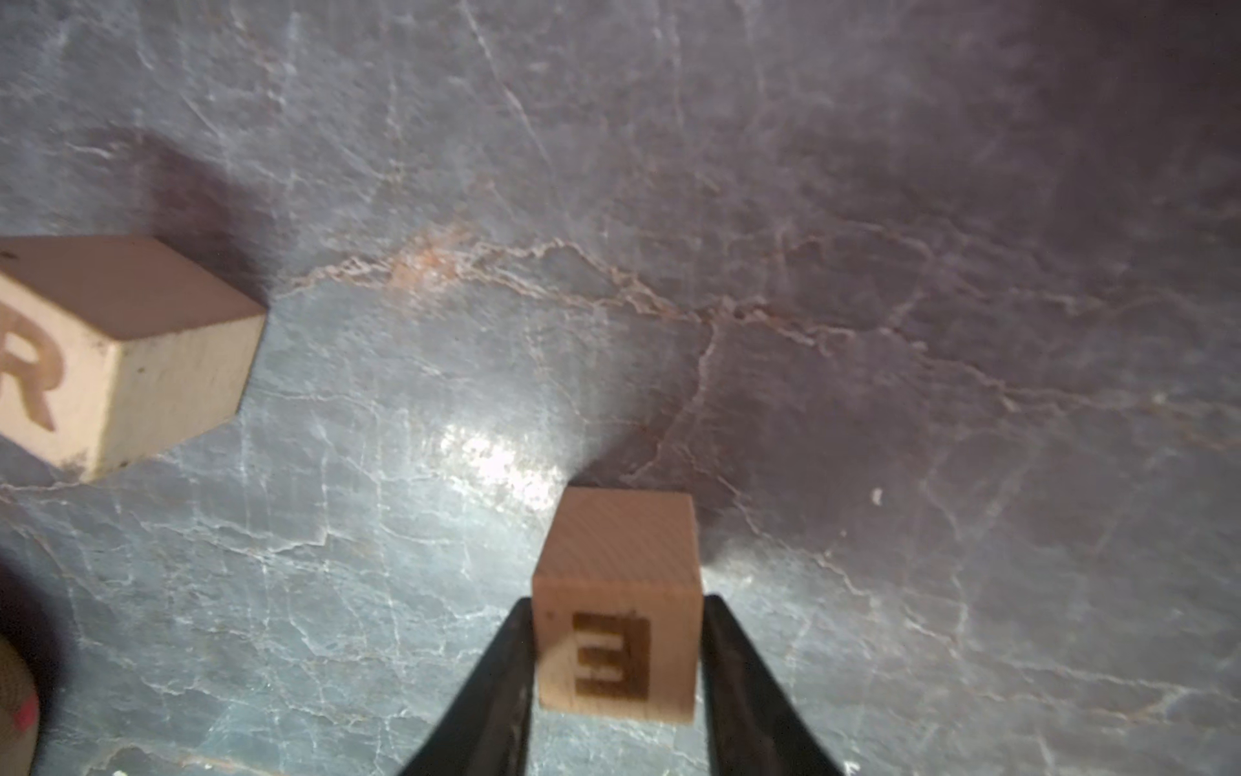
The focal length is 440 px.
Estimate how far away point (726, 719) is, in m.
0.075
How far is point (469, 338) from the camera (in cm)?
9.5
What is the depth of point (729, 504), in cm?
10.1
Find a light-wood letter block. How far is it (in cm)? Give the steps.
Location: (618, 577)
Edge pixels: (532, 597), (701, 609)
Size in pixels = √((701 − 532)² + (609 − 597)²) = 169 px
Real size ≈ 3.1 cm
Distance from the camera = focal length × real size / size in pixels = 440 × 3.1 / 169 = 8.1 cm
